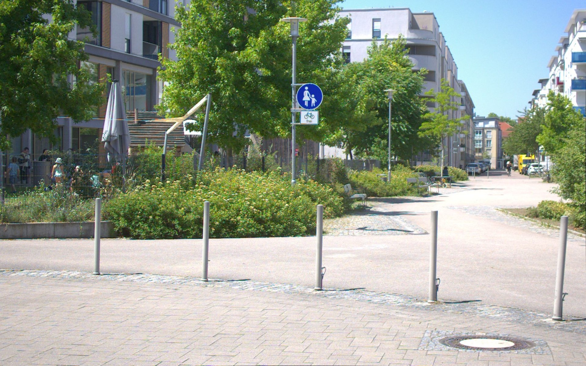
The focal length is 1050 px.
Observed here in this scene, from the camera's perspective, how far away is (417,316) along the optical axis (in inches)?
405

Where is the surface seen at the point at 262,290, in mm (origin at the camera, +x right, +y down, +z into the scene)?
(-330, 1280, 12058)

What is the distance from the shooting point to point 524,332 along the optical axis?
9325mm

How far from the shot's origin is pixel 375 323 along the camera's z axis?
9800 mm

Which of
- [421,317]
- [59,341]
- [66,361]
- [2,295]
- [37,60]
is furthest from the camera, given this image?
[37,60]

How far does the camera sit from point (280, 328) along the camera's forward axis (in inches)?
376

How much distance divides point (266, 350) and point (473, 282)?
205 inches

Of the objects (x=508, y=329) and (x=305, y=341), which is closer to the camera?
(x=305, y=341)

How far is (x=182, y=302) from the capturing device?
11.2 metres

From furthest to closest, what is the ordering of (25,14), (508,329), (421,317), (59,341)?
(25,14)
(421,317)
(508,329)
(59,341)

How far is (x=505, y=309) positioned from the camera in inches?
419

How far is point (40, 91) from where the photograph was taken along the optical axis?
2140cm

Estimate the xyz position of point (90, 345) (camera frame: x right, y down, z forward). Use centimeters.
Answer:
(-165, 136, 857)

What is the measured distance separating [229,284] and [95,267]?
8.50 ft

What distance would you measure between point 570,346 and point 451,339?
991 mm

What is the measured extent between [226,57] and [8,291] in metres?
18.2

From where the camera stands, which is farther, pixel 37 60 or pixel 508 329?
pixel 37 60

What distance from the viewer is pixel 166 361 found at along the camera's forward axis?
7900 mm

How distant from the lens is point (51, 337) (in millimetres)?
8872

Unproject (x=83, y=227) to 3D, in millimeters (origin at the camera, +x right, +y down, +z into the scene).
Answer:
(-3777, 878, 19021)

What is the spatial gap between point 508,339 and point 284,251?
7796mm

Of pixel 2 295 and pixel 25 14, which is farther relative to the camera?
pixel 25 14

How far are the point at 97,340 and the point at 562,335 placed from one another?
159 inches
